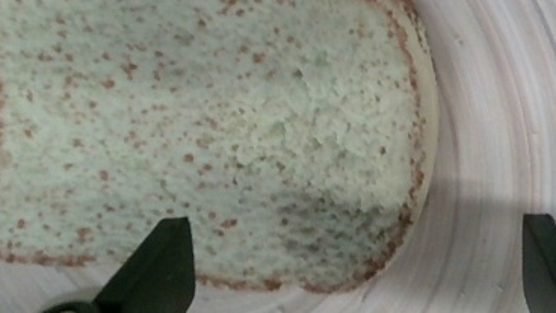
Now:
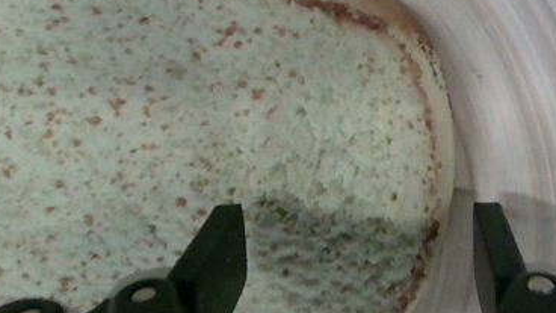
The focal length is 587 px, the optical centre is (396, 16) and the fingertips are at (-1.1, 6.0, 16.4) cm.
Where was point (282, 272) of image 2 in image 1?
[281, 222]
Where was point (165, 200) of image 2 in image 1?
[174, 156]
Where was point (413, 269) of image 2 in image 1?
[400, 217]
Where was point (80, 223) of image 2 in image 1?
[96, 178]
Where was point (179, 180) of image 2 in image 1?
[186, 138]
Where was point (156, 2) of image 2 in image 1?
out of view
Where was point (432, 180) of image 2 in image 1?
[417, 135]
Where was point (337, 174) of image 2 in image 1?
[331, 131]
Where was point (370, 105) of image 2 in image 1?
[361, 66]
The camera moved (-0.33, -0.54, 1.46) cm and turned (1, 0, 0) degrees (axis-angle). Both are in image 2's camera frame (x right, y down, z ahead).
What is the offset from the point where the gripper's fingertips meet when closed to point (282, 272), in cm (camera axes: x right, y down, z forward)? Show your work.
In image 1: (281, 222)
Lens distortion: small
Without the rotation = (281, 222) rotated by (-1, 0, 0) degrees = (280, 234)
Shift in y = 234 - 272 = -38 px
Pixels from centre = 234 - 16 = 218 px
Depth = (focal length · move down - pixels from centre · move ahead) / shift = (587 · (-0.54) - 218 · 1.46) / (-38) = (-316.98 - 318.28) / (-38) = -635.26 / (-38) = 16.7 cm
Right of the camera = (x - centre x) · depth / focal length = (282 - 396) · 16.7 / 587 = -3.2 cm
Down from the camera = (y - centre y) · depth / focal length = (272 - 16) · 16.7 / 587 = 7.3 cm
From the fingertips = (right, down, depth) - fingertips = (-3.2, 7.3, 16.7) - (-1.1, 6.0, 16.4) = (-2.1, 1.3, 0.3) cm
Would closing now pinch that exact spot? maybe
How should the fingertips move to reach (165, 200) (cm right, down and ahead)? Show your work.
In image 1: (174, 156)
Lens distortion: small
Without the rotation = (174, 156) rotated by (-1, 0, 0) degrees = (173, 167)
Shift in y = 167 - 200 = -33 px
Pixels from centre = 167 - 16 = 151 px
Depth = (focal length · move down - pixels from centre · move ahead) / shift = (587 · (-0.54) - 151 · 1.46) / (-33) = (-316.98 - 220.46) / (-33) = -537.44 / (-33) = 16.3 cm
Right of the camera = (x - centre x) · depth / focal length = (165 - 396) · 16.3 / 587 = -6.4 cm
Down from the camera = (y - centre y) · depth / focal length = (200 - 16) · 16.3 / 587 = 5.1 cm
From the fingertips = (right, down, depth) - fingertips = (-6.4, 5.1, 16.3) - (-1.1, 6.0, 16.4) = (-5.3, -0.9, -0.1) cm
Would closing now pinch that exact spot? no
